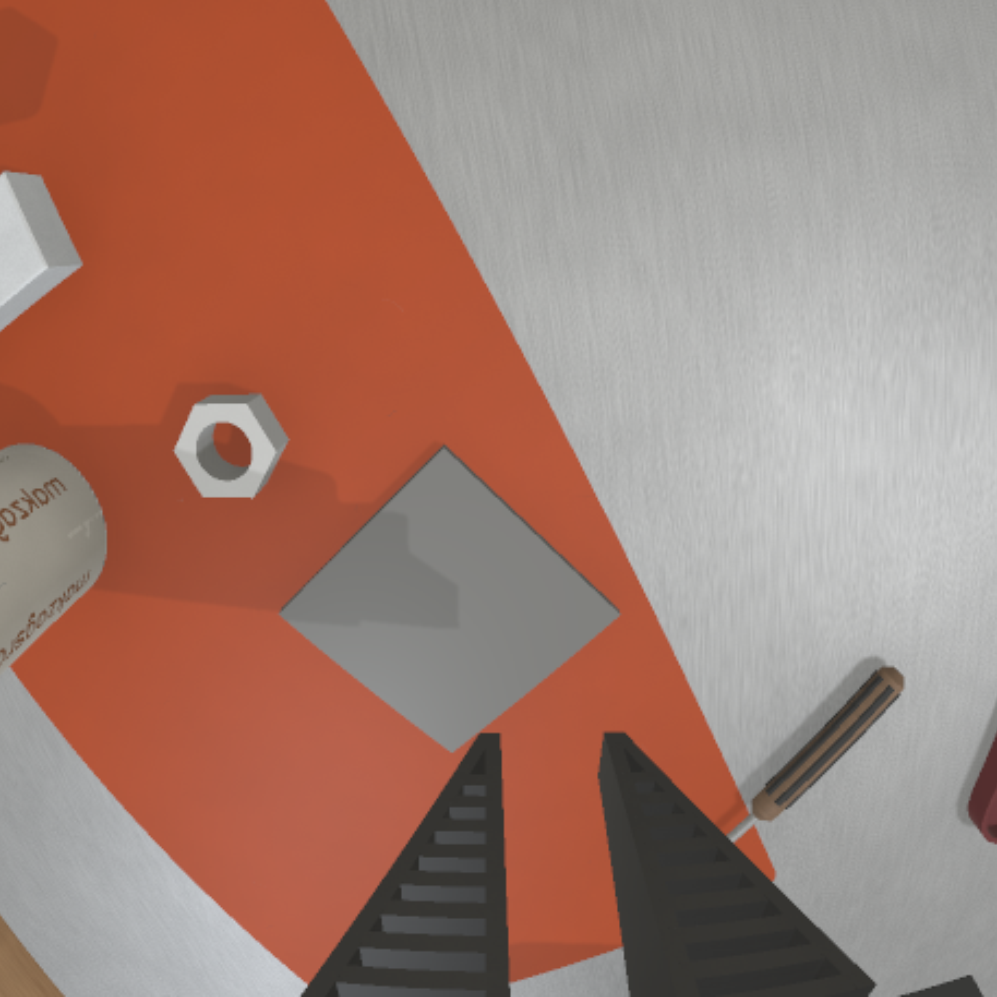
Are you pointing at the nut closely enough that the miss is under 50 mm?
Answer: No.
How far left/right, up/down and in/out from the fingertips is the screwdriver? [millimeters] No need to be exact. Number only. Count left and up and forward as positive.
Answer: [-102, -46, +48]
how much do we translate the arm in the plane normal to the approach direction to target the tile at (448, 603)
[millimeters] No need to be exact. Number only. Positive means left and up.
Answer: [+26, +12]
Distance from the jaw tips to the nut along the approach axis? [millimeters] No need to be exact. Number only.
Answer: 51
